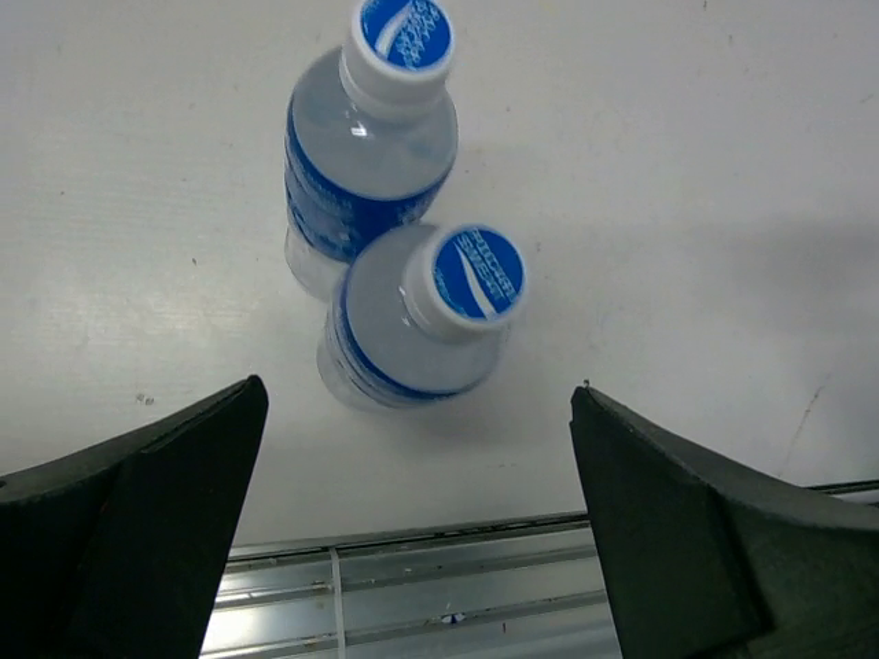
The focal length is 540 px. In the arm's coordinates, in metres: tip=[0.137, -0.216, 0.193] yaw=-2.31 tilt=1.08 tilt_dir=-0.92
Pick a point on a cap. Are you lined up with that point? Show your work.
Cap: pixel (394, 62)
Going straight down, the gripper lands at: (392, 401)
Error right in the image: about -0.013 m
Error up in the image: about 0.087 m
Image right, in the arm's axes = (cos(yaw), sin(yaw)) = (cos(-2.31), sin(-2.31)) = (-0.674, -0.739)
Image up, in the arm's axes = (-sin(yaw), cos(yaw)) = (0.739, -0.674)
Move = error right * image right + error up * image up = -0.013 * (-0.674, -0.739) + 0.087 * (0.739, -0.674) = (0.073, -0.049) m
Target = tip + move = (0.137, -0.216) + (0.073, -0.049) = (0.210, -0.265) m
Length of the move = sqrt(0.073^2 + (-0.049)^2) = 0.088 m
Lined up (within 0.02 m)? 0.088 >= 0.02, so no
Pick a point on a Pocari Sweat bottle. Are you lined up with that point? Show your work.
Pocari Sweat bottle: pixel (371, 113)
Going straight down, the gripper lands at: (392, 401)
Error right in the image: about -0.016 m
Error up in the image: about 0.083 m
Image right, in the arm's axes = (cos(yaw), sin(yaw)) = (cos(-2.31), sin(-2.31)) = (-0.674, -0.739)
Image up, in the arm's axes = (-sin(yaw), cos(yaw)) = (0.739, -0.674)
Move = error right * image right + error up * image up = -0.016 * (-0.674, -0.739) + 0.083 * (0.739, -0.674) = (0.072, -0.044) m
Target = tip + move = (0.137, -0.216) + (0.072, -0.044) = (0.209, -0.260) m
Length of the move = sqrt(0.072^2 + (-0.044)^2) = 0.084 m
Lined up (within 0.02 m)? 0.084 >= 0.02, so no
